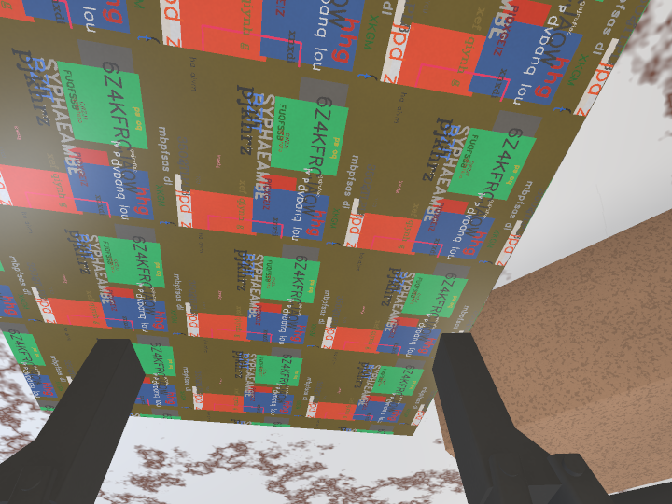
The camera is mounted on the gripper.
**Question:** How far does the box at [278, 189] sit from the gripper fingertips? Tell me briefly.
**Answer:** 5.4 cm from the fingertips.

**Question:** How far does the box at [590, 355] sit from the gripper fingertips? Tell me briefly.
**Answer:** 15.7 cm from the fingertips.

**Question:** How far does the surface at [505, 129] sit from the gripper fingertips? Tell me briefly.
**Answer:** 9.6 cm from the fingertips.

**Question:** How far does the surface at [289, 54] sit from the gripper fingertips? Tell me briefly.
**Answer:** 8.9 cm from the fingertips.

**Question:** How far does the surface at [77, 212] sit from the gripper fingertips? Tell me briefly.
**Answer:** 8.5 cm from the fingertips.

